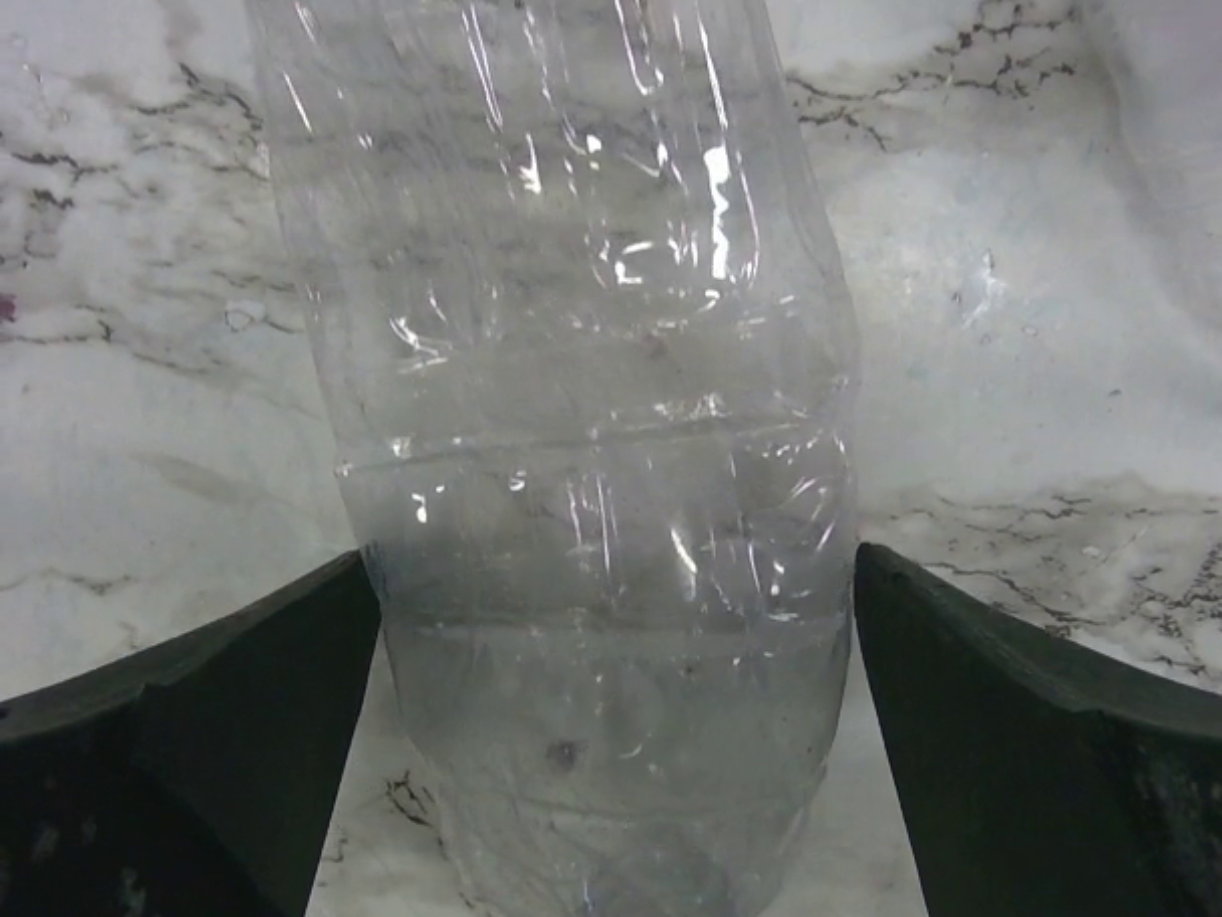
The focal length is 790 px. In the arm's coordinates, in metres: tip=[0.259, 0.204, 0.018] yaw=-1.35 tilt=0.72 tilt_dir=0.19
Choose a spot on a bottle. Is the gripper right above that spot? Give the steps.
Bottle: pixel (559, 244)
Going straight down, the gripper lands at: (618, 565)
Gap right in the image ≈ -0.009 m
Gap up in the image ≈ 0.059 m
Image right, in the arm's axes = (cos(yaw), sin(yaw)) = (cos(-1.35), sin(-1.35)) = (0.219, -0.976)
Image up, in the arm's axes = (-sin(yaw), cos(yaw)) = (0.976, 0.219)
Move = gap right × image right + gap up × image up = -0.009 × (0.219, -0.976) + 0.059 × (0.976, 0.219) = (0.056, 0.022) m
Goal = tip + move = (0.259, 0.204) + (0.056, 0.022) = (0.315, 0.226) m
Length of the move = √(0.056² + 0.022²) = 0.060 m
Lined up (within 0.02 m)? 0.060 ≥ 0.02, so no
